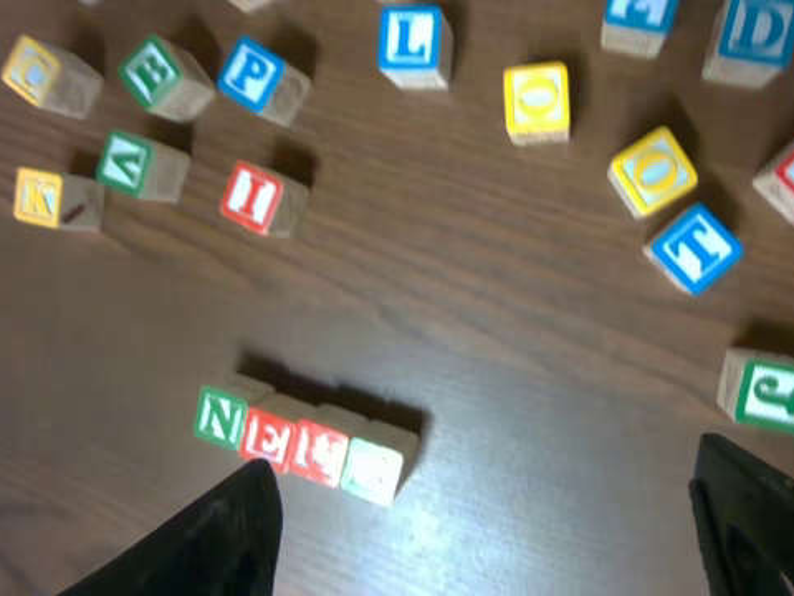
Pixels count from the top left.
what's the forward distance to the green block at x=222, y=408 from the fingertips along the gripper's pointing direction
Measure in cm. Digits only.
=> 17.0
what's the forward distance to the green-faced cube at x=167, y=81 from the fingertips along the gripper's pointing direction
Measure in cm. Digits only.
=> 23.5
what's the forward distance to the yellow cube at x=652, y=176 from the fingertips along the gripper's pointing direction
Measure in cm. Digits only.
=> 17.3
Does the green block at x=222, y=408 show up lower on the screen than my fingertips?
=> no
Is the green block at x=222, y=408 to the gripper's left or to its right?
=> left
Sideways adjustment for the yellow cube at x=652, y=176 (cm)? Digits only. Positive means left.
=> -8.2
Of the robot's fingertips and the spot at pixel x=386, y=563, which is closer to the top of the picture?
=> the robot's fingertips
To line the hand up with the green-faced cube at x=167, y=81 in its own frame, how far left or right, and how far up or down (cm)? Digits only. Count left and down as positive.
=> [16.4, -5.7]
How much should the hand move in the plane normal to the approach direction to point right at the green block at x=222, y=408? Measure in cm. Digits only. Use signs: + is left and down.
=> [13.8, 10.8]
